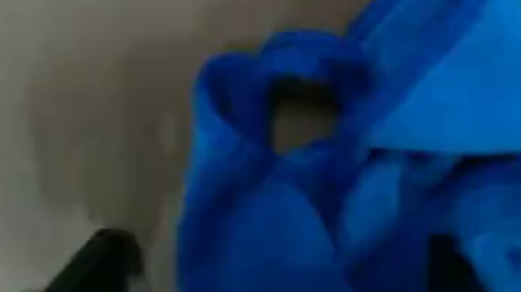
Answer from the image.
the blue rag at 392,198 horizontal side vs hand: right
